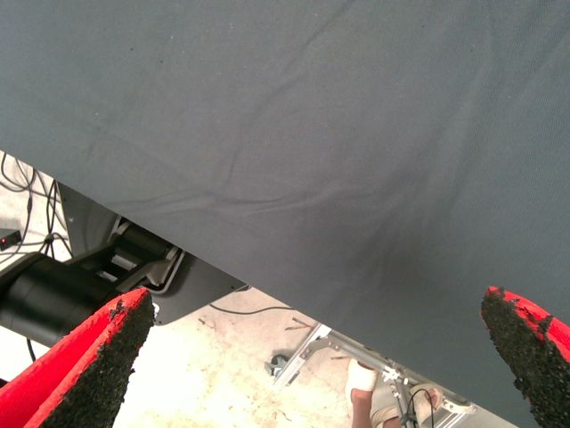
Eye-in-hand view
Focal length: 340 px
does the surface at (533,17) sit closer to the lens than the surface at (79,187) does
Yes
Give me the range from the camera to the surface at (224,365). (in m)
Approx. 1.418 metres
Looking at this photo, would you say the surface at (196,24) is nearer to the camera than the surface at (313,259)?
Yes
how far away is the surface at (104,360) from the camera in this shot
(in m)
Approx. 0.071 metres
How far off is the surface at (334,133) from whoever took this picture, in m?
Approx. 0.290 metres
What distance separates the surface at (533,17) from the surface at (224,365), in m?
Approx. 1.481 metres
